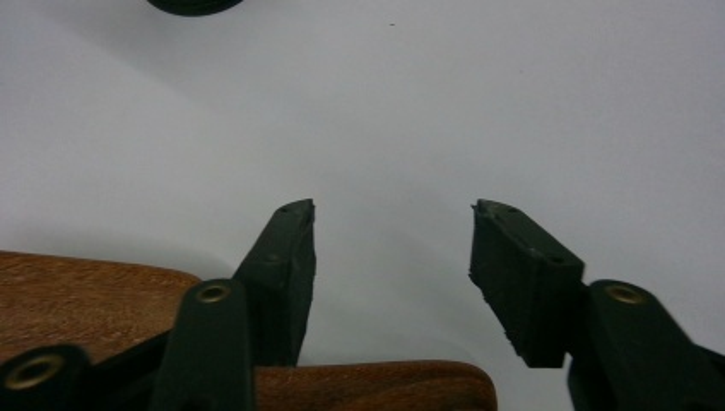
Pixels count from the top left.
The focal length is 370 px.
> I need the depth offset of the point at column 236, row 17 relative to the point at column 387, row 312, please. [inches]
2.4 in.
> Estimate depth: the point at column 558, row 170. [inches]
7.8 in.
> For this image, determine the depth of the point at column 228, row 146. [inches]
7.9 in.
